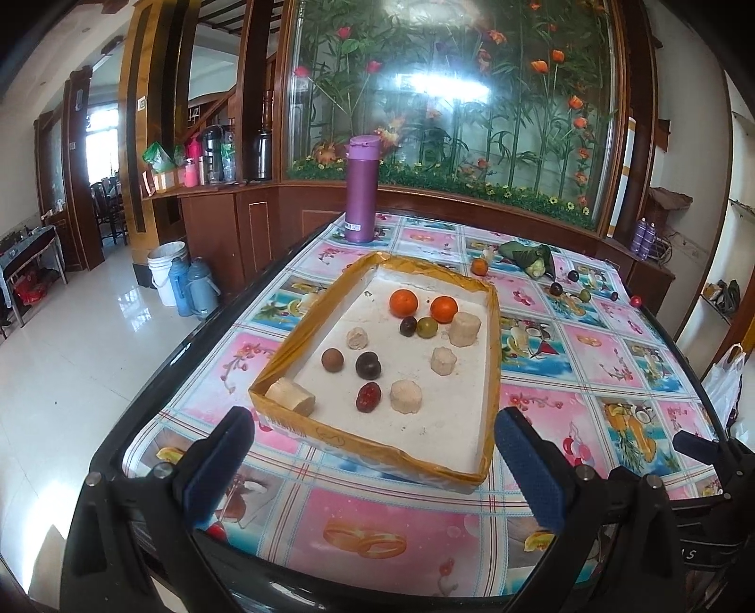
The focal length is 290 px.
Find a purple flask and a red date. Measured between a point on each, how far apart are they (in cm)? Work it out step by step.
Purple flask: at (359, 189), depth ≈ 52.1 cm
Red date: at (367, 397), depth ≈ 24.3 cm
Offset across the image ≈ 32.7 cm
Depth offset = 52.1 − 24.3 = 27.8 cm
Straight-line distance = √(offset across the image² + depth offset²) = √(32.7² + 27.8²) = 42.9 cm
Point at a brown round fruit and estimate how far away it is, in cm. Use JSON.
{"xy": [332, 361], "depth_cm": 27.3}
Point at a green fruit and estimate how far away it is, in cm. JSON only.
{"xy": [427, 326], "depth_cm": 33.0}
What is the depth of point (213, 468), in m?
0.07
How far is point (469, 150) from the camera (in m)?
1.19
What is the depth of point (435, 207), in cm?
130.0
